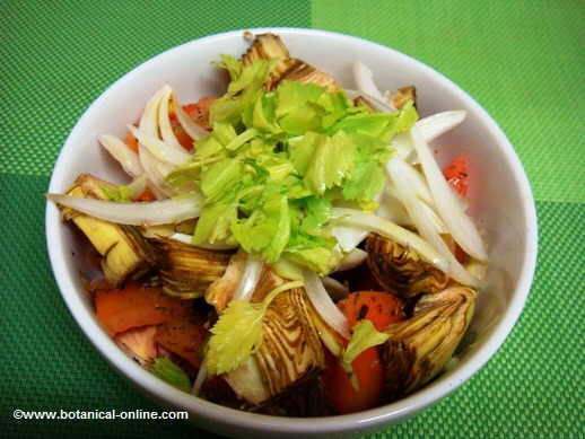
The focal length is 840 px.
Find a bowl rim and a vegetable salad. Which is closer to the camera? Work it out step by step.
Bowl rim: pixel (272, 420), depth ≈ 24.7 cm
Vegetable salad: pixel (285, 240), depth ≈ 27.3 cm
Compare the depths: 24.7 < 27.3
Closer to the camera: bowl rim
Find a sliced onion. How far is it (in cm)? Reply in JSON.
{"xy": [133, 210], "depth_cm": 29.2}
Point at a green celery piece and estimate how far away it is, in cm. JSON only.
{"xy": [359, 345], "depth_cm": 26.8}
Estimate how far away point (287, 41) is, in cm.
35.2
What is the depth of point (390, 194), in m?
0.304
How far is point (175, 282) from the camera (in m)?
0.284
